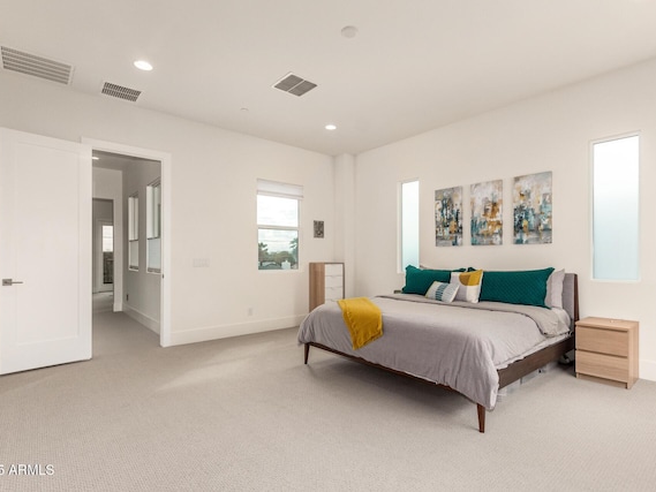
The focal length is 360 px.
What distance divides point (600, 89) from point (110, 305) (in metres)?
9.28

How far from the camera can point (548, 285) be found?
365cm

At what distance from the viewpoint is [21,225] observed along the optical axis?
3632 mm

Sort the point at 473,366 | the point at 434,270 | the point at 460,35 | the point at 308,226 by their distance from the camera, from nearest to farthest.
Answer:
1. the point at 473,366
2. the point at 460,35
3. the point at 434,270
4. the point at 308,226

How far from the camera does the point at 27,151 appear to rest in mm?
3660

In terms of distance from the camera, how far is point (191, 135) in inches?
192

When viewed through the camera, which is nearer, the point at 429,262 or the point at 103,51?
the point at 103,51

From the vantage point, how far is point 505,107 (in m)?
4.31

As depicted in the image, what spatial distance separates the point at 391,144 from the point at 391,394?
397 centimetres

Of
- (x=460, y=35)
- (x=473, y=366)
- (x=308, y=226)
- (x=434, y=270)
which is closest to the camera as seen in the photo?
(x=473, y=366)

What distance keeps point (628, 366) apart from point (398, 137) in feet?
12.9

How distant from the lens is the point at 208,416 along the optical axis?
265 cm

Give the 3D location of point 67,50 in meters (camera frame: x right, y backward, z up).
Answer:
(-2.26, -3.25, 1.70)

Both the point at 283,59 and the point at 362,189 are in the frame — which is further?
the point at 362,189

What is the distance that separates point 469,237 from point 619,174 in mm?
1671

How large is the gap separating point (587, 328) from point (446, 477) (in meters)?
2.26

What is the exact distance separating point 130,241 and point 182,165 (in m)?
3.24

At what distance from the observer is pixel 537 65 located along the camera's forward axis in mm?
3338

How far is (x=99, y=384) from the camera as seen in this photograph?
10.9 feet

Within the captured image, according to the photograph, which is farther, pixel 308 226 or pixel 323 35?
pixel 308 226

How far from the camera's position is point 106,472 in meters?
1.97

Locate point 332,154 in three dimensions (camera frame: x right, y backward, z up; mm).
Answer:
(90, -6423, 1609)

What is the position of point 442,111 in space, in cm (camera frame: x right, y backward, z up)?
(142, -446, 167)
